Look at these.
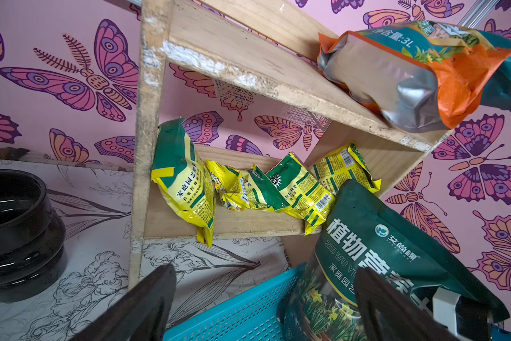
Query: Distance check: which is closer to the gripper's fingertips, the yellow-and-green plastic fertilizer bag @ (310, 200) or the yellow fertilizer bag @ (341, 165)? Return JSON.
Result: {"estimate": "yellow-and-green plastic fertilizer bag"}
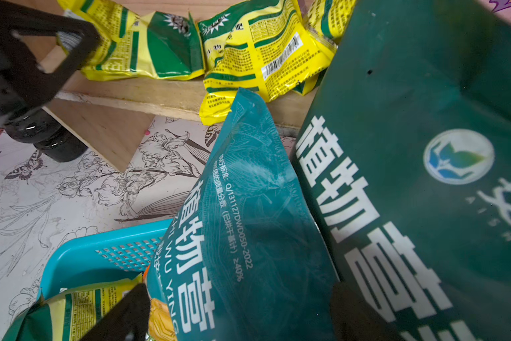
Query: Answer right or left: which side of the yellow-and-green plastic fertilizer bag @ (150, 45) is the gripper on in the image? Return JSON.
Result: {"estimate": "right"}
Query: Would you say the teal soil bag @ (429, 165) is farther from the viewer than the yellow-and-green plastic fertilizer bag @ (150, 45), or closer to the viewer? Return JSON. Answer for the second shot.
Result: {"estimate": "closer"}
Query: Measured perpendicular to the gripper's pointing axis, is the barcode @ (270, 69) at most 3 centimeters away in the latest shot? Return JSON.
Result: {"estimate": false}
